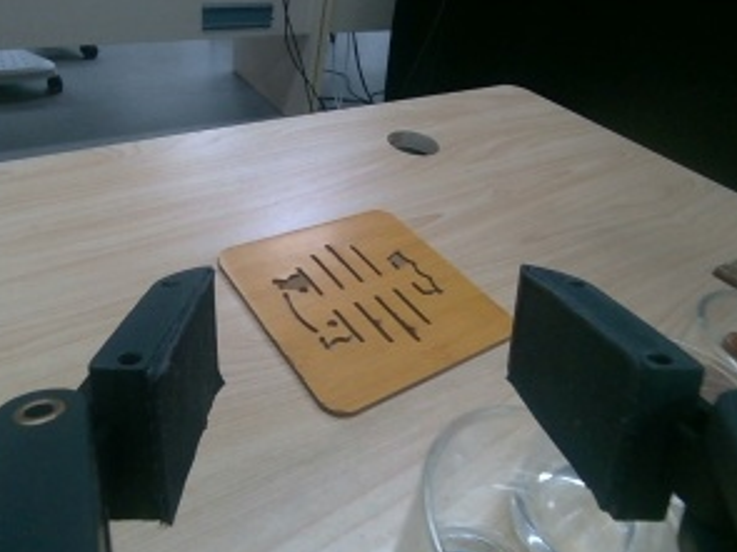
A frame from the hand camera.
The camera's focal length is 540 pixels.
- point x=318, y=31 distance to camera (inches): 63.2
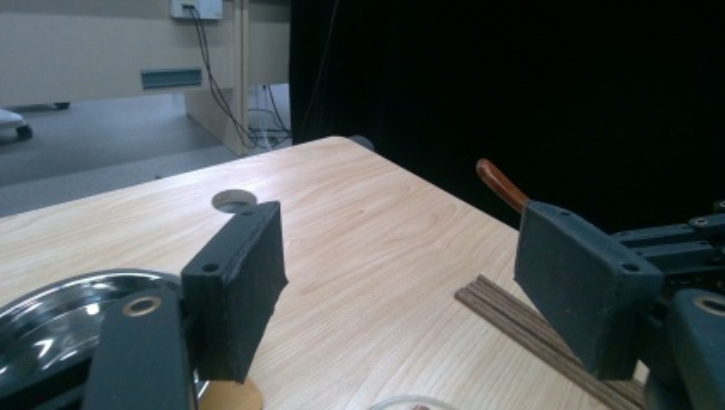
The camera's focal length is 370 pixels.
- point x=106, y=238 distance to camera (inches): 13.5
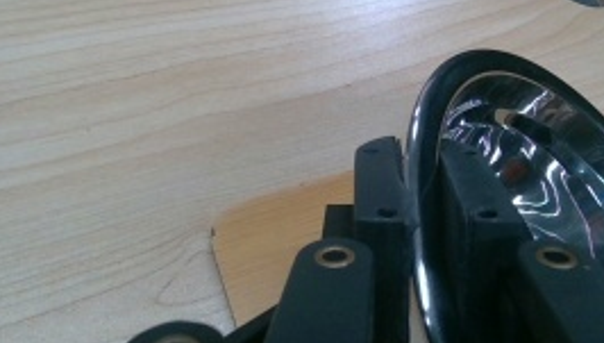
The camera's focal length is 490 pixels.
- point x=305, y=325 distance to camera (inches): 2.4
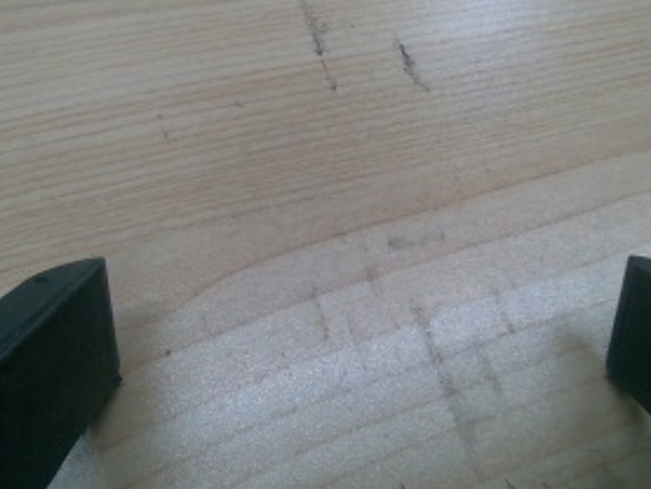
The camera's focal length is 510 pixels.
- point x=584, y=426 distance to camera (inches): 3.7
